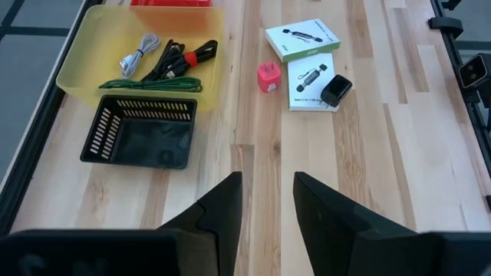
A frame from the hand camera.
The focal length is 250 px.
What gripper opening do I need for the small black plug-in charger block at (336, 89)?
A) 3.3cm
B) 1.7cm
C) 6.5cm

A

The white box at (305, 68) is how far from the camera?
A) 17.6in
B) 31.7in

A

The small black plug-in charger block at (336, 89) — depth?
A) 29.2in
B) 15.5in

B

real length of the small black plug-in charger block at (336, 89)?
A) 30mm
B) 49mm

B

